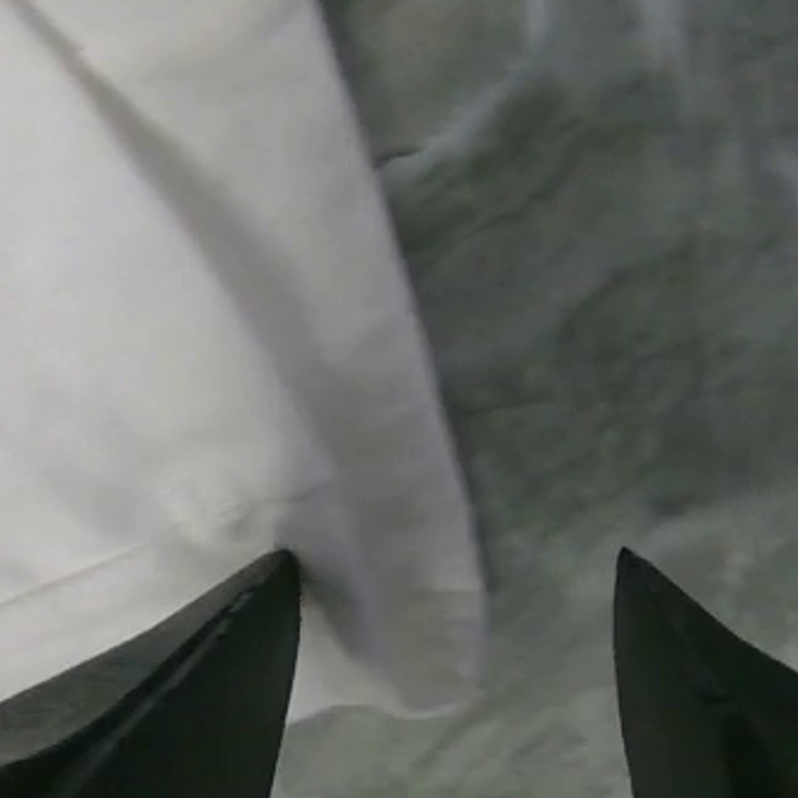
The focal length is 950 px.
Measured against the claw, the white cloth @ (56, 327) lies left.
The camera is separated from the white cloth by 5 inches.
